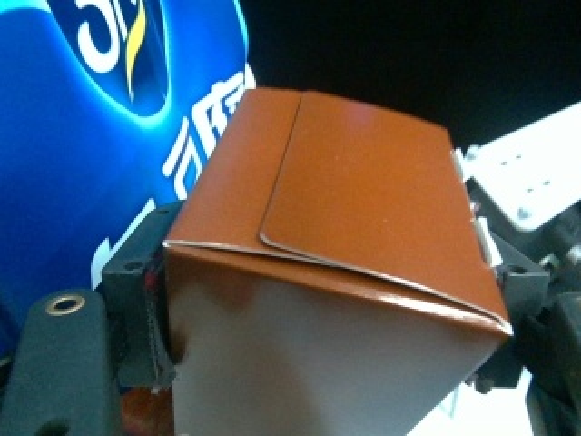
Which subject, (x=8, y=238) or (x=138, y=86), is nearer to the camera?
(x=8, y=238)

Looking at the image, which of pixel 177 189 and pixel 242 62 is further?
pixel 242 62

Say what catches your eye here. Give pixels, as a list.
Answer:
- brown carton [338, 226]

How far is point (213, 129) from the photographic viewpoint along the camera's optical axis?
0.502 ft

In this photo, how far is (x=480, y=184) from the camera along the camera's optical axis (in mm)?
203

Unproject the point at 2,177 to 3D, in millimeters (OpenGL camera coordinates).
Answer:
(-45, 6, -59)

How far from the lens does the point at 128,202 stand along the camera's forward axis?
89 millimetres

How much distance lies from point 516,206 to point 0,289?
7.66 inches

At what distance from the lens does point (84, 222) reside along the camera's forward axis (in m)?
0.078

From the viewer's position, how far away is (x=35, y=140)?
6.5cm

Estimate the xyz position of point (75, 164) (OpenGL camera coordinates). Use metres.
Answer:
(-0.042, 0.011, -0.075)

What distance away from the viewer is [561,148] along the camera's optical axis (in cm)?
19.7

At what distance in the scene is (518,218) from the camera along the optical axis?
0.179 m

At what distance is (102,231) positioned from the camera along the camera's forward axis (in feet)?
0.261

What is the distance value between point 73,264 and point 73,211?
0.010 metres

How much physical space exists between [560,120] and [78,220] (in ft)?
0.754

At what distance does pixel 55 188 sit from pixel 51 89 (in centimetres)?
1.8
